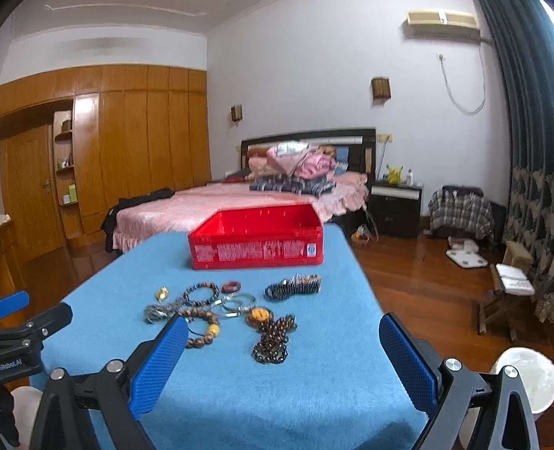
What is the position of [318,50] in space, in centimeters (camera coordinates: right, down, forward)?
(47.6, -214.0, 229.5)

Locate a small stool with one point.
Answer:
(508, 293)

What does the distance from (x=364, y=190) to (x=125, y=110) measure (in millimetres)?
3243

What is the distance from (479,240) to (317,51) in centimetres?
268.6

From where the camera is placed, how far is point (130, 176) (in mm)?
2834

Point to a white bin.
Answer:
(526, 378)

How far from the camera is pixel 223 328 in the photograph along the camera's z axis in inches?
10.15

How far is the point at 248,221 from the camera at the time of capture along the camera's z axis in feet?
2.022

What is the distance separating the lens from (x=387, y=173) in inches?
88.09

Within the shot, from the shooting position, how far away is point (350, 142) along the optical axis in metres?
2.371

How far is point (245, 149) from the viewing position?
3.333m

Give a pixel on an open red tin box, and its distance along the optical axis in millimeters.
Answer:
(256, 241), 396 millimeters

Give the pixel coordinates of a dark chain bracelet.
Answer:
[292,287]

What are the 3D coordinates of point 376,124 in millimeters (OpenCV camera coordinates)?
(1020, -1072, 2186)

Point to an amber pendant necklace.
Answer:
(274, 338)

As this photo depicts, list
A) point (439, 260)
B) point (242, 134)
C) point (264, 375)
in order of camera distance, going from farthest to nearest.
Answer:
point (242, 134) → point (439, 260) → point (264, 375)

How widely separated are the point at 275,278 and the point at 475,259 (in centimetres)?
178.5

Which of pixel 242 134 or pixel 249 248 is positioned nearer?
pixel 249 248

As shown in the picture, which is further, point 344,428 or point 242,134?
point 242,134

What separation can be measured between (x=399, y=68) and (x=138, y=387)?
2.779m

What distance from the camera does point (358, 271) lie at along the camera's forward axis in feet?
1.222

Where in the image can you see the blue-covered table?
(322,371)

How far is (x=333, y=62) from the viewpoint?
7.370 ft
